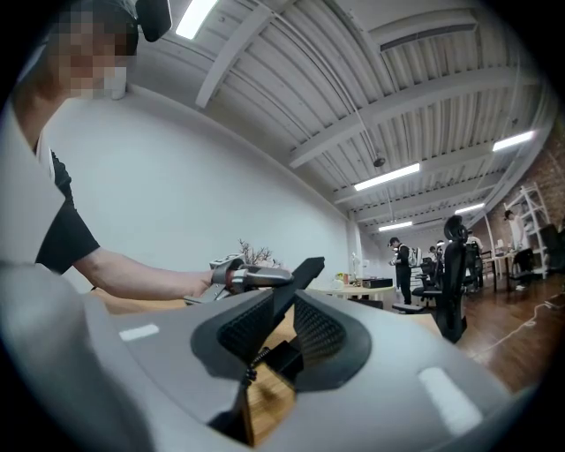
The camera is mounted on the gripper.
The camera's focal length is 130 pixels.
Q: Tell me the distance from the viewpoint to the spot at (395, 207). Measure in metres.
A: approximately 3.45 meters
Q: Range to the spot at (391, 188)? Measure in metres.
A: approximately 3.00 meters
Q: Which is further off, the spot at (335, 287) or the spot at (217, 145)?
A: the spot at (217, 145)
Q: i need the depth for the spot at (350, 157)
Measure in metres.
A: approximately 2.34 meters
